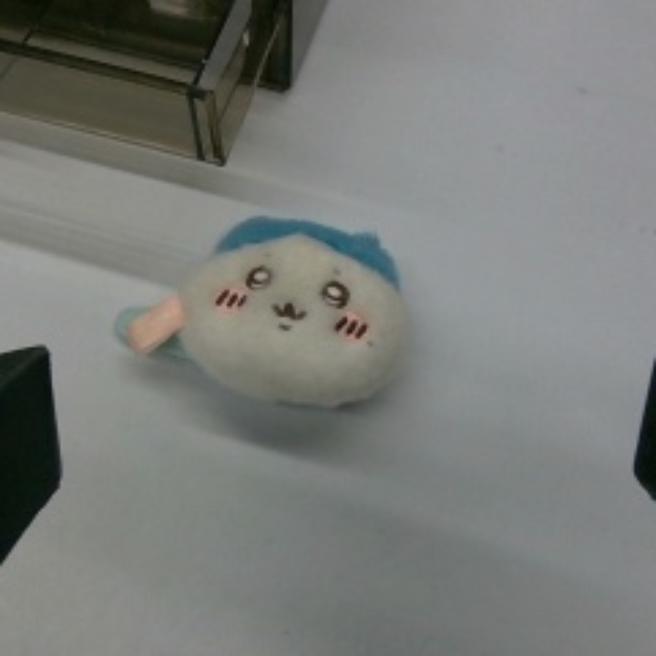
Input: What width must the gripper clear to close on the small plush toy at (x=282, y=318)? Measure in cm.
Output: 6.2 centimetres
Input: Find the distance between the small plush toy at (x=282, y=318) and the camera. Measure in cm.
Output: 15.2 centimetres
